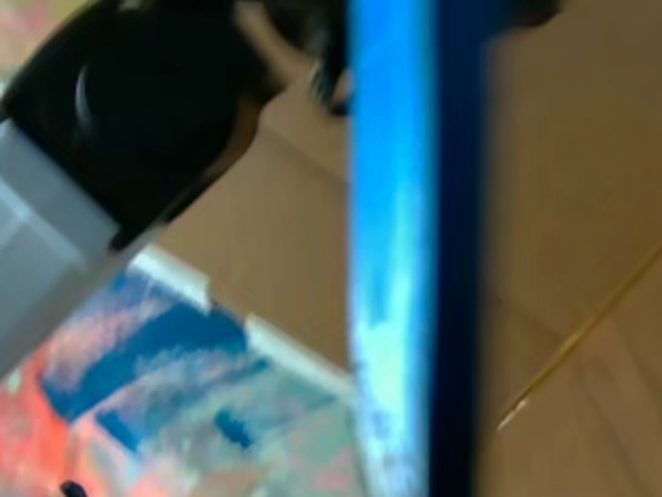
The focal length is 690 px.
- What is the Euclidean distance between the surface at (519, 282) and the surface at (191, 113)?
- 24.4 inches.
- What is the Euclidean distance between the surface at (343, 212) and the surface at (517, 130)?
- 8.5 inches.
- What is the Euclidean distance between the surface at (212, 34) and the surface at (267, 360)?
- 27.9 inches.
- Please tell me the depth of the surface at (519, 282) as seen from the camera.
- 30.7 inches.
